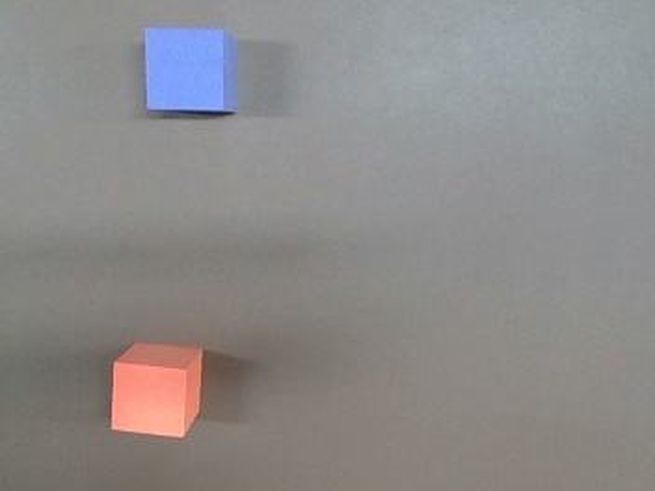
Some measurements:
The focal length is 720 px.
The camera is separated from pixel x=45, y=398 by 0.662 meters.
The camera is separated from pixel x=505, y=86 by 0.598 meters.
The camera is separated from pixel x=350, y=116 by 0.608 meters.
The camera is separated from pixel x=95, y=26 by 0.606 meters.
